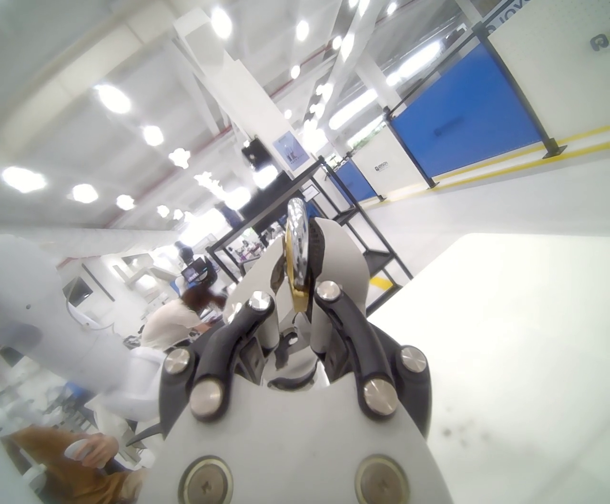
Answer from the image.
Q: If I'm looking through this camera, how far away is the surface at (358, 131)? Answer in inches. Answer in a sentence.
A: The surface at (358, 131) sits 242.9 inches from the camera.
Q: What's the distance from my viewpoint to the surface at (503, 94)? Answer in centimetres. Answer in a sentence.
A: The distance from the camera to the surface at (503, 94) is 173.5 centimetres.
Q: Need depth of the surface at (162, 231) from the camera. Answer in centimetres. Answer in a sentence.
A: In this image, the depth of the surface at (162, 231) is roughly 639.4 centimetres.
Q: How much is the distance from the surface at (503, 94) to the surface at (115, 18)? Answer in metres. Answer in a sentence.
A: The surface at (503, 94) and the surface at (115, 18) sit about 4.029 metres from each other.
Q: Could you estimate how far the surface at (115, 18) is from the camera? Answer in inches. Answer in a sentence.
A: The surface at (115, 18) lies at roughly 90.0 inches from the camera.
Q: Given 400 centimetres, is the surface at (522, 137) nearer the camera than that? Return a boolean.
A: True
